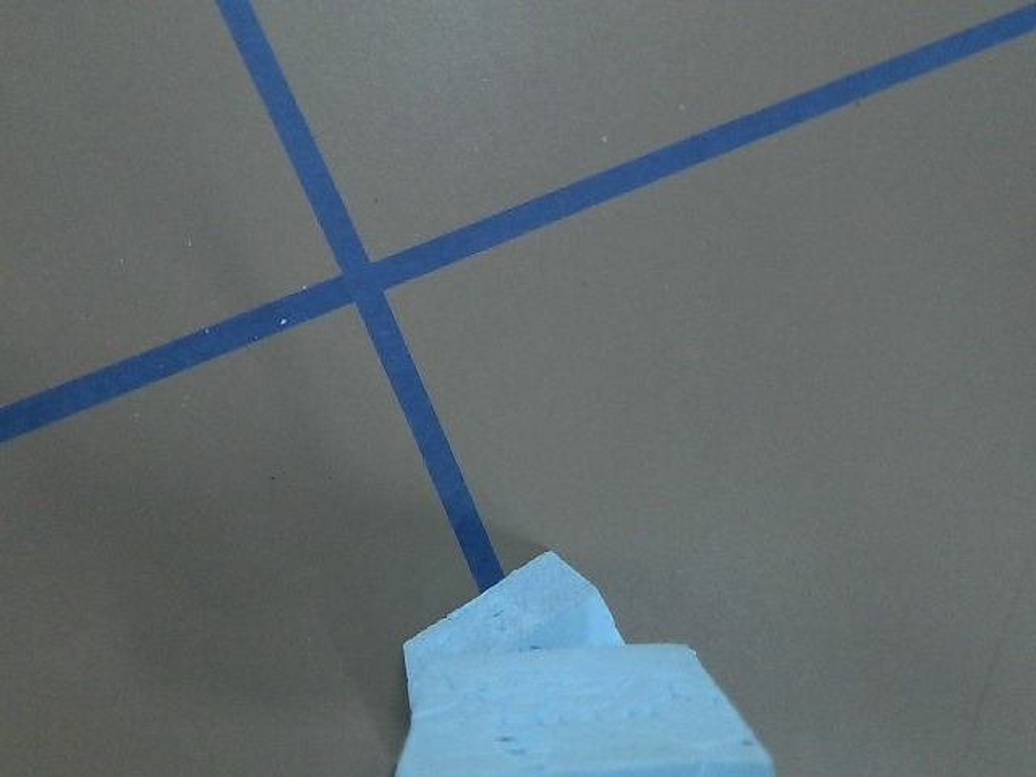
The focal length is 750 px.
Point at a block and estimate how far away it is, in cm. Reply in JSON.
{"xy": [635, 711], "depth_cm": 15.5}
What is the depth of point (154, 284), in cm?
23.9
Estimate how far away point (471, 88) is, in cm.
26.0
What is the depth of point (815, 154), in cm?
28.3
